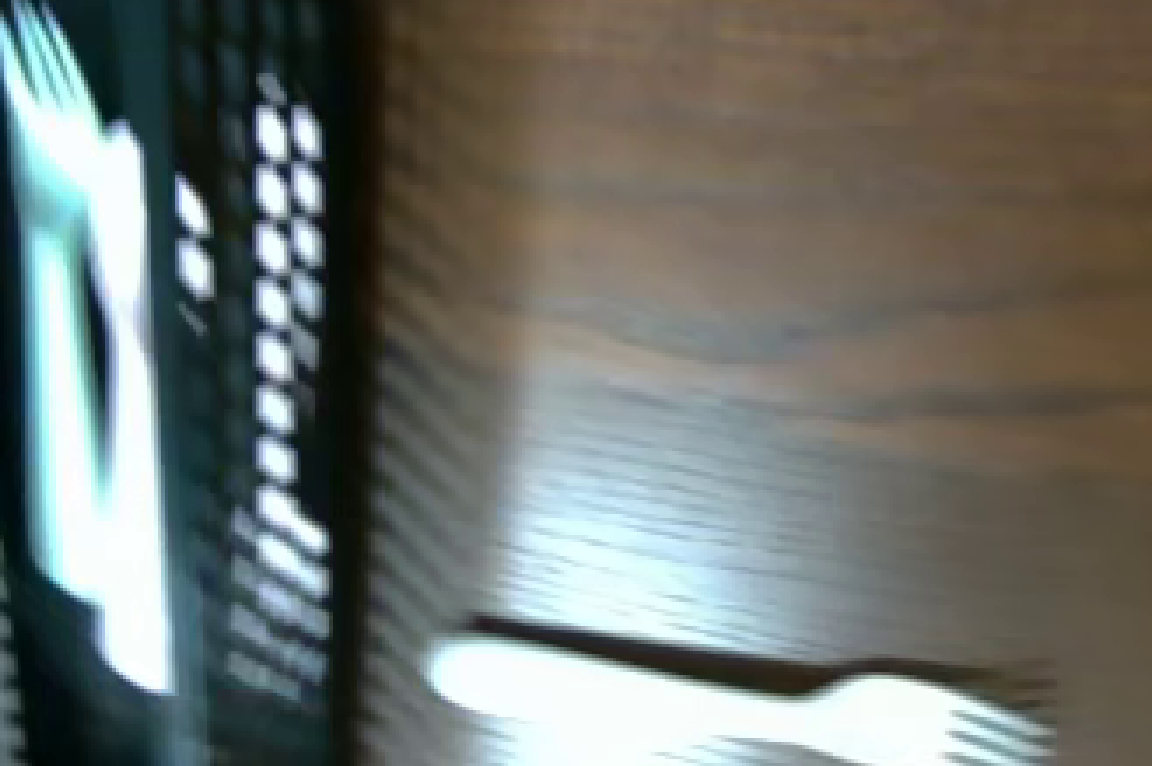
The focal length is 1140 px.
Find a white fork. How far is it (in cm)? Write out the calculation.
Position in the image: (880, 722)
Endpoints: (427, 659), (1048, 747)
Span in pixels = √((1048 - 427)² + (747 - 659)²) = 627 px
Actual span ≈ 16.9 cm
Distance from the camera = focal length × actual span / span in pixels = 1140 × 16.9 / 627 = 30.7 cm
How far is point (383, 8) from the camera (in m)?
0.269
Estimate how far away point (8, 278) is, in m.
0.305
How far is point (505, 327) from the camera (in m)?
0.285
